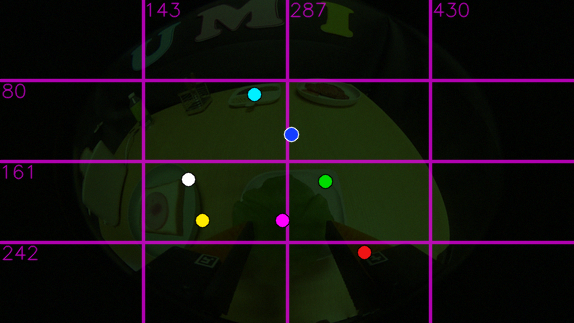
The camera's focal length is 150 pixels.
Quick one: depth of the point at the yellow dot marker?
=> About 17.4 centimeters.
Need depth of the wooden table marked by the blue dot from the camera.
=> About 28.7 centimeters.
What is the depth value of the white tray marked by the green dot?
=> About 20.5 centimeters.
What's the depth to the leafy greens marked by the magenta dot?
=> About 15.4 centimeters.
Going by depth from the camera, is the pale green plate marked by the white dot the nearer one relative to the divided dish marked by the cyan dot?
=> Yep.
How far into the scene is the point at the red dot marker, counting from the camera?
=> About 7.5 centimeters.
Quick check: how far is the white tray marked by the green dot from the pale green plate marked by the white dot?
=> About 21.4 centimeters.
